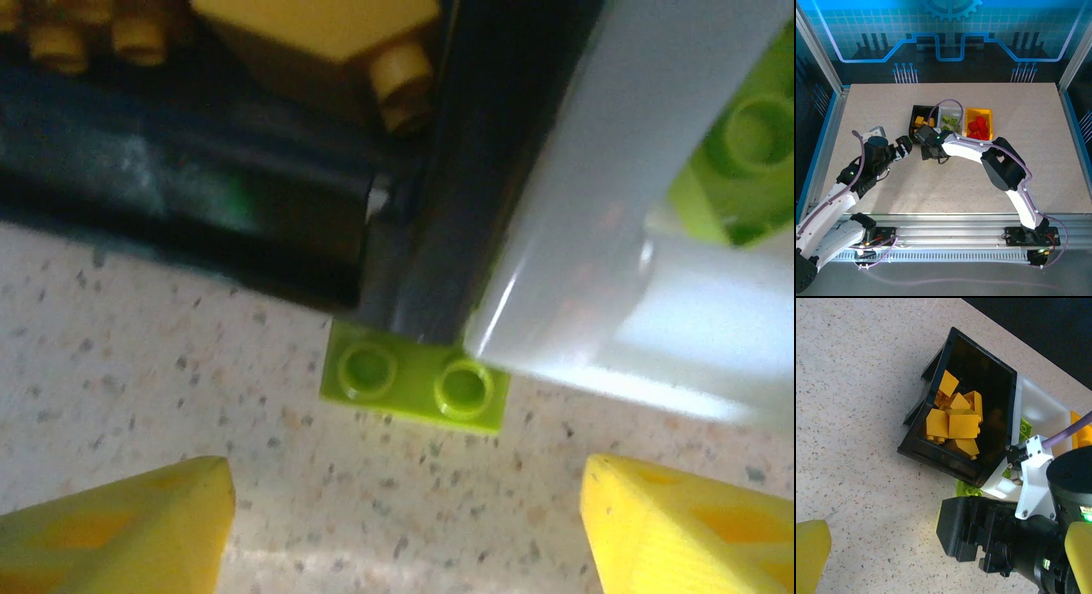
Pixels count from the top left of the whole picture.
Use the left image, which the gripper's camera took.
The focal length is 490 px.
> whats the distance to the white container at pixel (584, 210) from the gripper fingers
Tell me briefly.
It measures 6.6 centimetres.
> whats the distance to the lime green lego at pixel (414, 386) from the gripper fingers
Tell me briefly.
It measures 2.5 centimetres.
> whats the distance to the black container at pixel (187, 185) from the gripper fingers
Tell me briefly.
It measures 6.5 centimetres.
